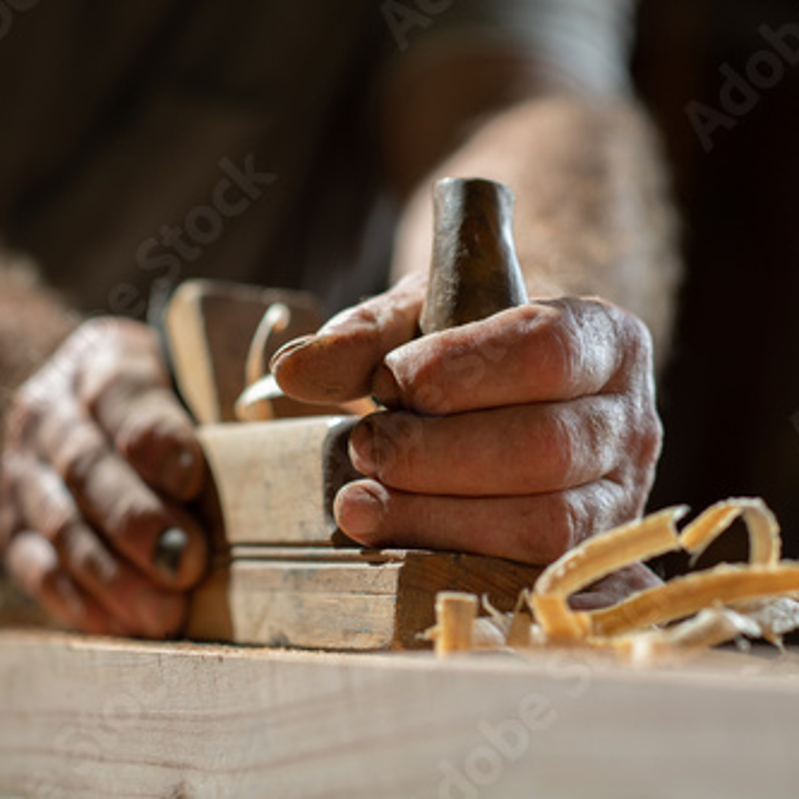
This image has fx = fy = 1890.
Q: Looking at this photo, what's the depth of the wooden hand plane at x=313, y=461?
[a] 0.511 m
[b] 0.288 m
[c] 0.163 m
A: a
